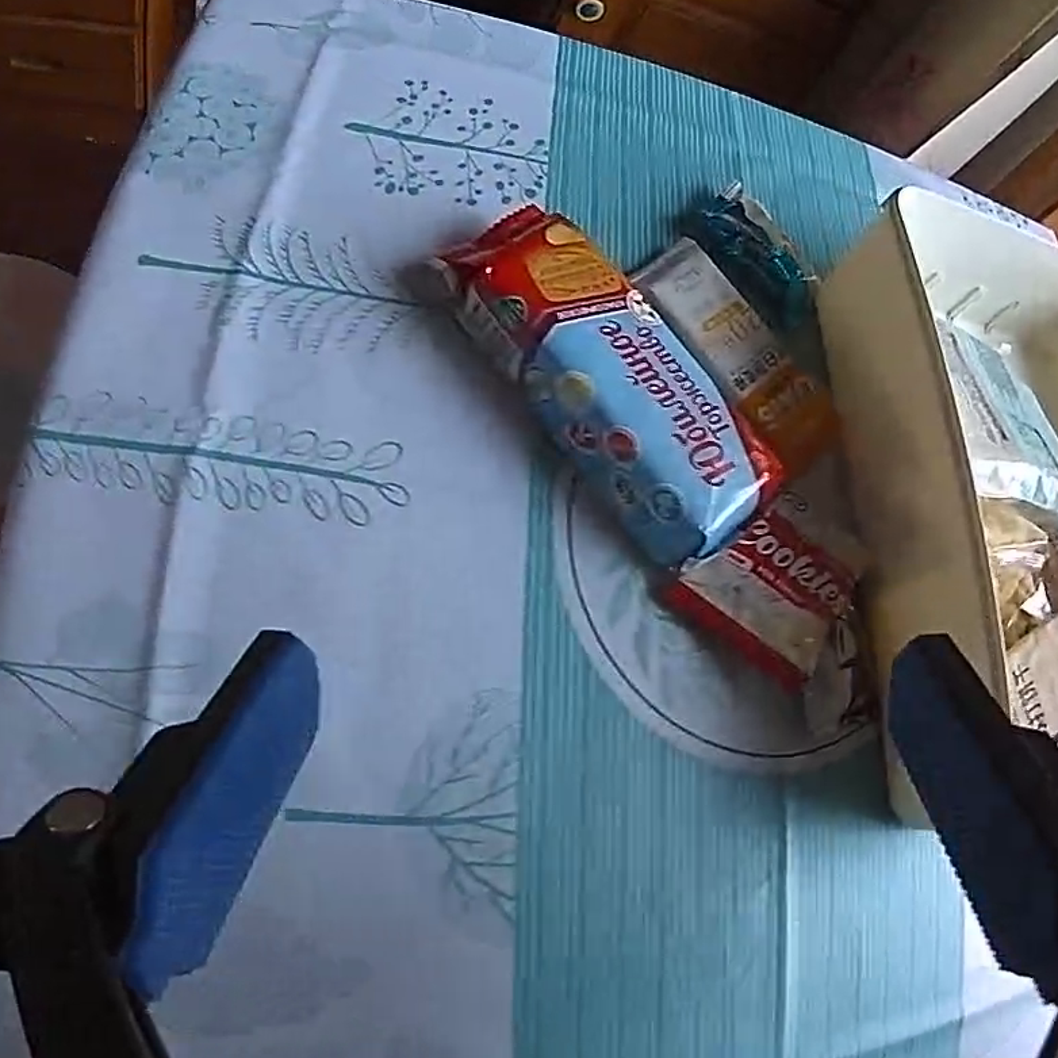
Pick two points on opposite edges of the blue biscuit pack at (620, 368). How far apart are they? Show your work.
Physical size ≈ 7.0 cm
Edges: (544, 432), (670, 328)
Size in pixels = √((670 - 544)² + (432 - 328)²) = 163 px
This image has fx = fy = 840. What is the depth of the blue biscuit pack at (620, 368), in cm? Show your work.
Depth = focal length · physical size / size in pixels = 840 · 7.0 / 163 = 36.1 cm
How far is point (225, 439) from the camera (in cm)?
30.7
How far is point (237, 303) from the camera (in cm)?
33.1
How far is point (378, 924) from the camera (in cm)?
25.4
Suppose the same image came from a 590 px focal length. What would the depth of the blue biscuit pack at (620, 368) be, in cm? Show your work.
Depth = focal length · physical size / size in pixels = 590 · 7.0 / 163 = 25.3 cm
